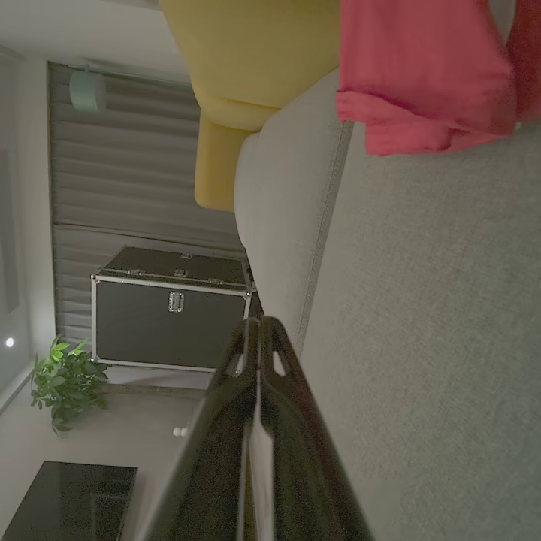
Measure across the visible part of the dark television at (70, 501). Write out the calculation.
True span: about 70.9 cm
Edge pixels: (22, 501), (128, 501)
Span in the image = 128 - 22 = 106 px
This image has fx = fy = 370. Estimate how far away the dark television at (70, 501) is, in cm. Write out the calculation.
Depth = focal length * true span / span in the image = 370 * 70.9 / 106 = 247.5 cm
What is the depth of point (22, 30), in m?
2.108
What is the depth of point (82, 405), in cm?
335.7
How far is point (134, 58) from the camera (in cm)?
249.6
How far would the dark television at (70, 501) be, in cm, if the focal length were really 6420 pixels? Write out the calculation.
Depth = focal length * true span / span in the image = 6420 * 70.9 / 106 = 4294.1 cm
